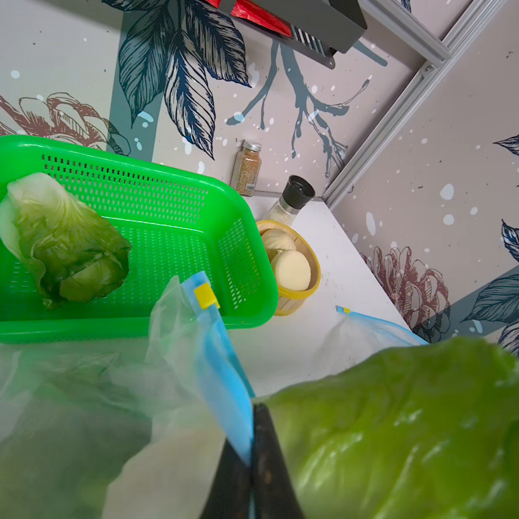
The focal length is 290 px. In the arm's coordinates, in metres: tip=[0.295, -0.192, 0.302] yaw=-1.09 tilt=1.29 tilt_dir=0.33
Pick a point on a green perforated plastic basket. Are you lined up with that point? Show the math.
Green perforated plastic basket: at (147, 188)
Spot straight below the gripper: (110, 517)
Gap right in the image ≈ -0.071 m (measured in the arm's xy plane; from this camera angle, the point appears right of the landing spot)
Gap up in the image ≈ 0.374 m
Image right, in the arm's axes = (cos(yaw), sin(yaw)) = (cos(-1.09), sin(-1.09)) = (0.462, -0.887)
Image up, in the arm's axes = (-sin(yaw), cos(yaw)) = (0.887, 0.462)
Move = gap right × image right + gap up × image up = -0.071 × (0.462, -0.887) + 0.374 × (0.887, 0.462) = (0.299, 0.236) m
Goal = tip + move = (0.295, -0.192) + (0.299, 0.236) = (0.594, 0.044) m
Length of the move = √(0.299² + 0.236²) = 0.381 m
Lined up (within 0.02 m)? 0.381 ≥ 0.02, so no
